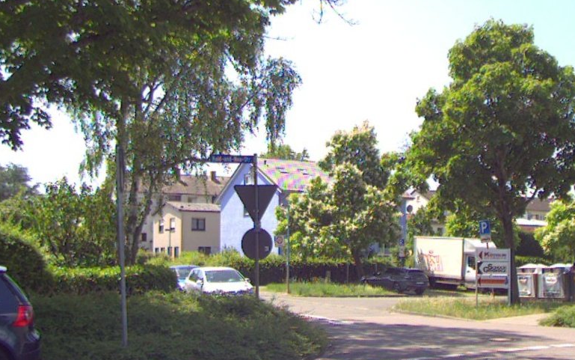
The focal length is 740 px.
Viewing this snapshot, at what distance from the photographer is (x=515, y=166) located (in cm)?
3012

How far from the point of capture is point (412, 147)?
25852 mm

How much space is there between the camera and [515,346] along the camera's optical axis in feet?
39.8

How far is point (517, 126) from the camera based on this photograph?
25.0 meters

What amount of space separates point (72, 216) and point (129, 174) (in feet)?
13.4

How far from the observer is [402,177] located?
2490cm

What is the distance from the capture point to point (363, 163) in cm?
4316

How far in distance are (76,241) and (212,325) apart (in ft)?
41.5

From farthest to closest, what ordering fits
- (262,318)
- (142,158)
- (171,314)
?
(142,158), (262,318), (171,314)

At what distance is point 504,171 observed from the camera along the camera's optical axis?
30.0m

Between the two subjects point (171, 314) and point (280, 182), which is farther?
point (280, 182)

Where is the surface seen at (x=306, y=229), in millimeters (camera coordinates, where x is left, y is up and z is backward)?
(-1150, -2785, -42688)

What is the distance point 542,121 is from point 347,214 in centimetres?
1769

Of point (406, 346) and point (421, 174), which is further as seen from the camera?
point (421, 174)

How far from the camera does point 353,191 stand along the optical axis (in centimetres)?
4147

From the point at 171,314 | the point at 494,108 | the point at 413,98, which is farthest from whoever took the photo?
the point at 413,98

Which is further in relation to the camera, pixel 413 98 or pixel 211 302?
pixel 413 98

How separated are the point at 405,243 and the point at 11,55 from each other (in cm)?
4795

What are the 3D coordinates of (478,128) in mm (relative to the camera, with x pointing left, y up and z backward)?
(-6136, 1555, -23626)

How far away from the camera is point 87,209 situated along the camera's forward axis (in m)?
23.3

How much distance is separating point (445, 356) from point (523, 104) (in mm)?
14736

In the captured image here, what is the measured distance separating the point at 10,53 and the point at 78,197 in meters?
12.5

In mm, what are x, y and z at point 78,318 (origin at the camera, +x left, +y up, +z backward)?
(3161, -2027, -11115)
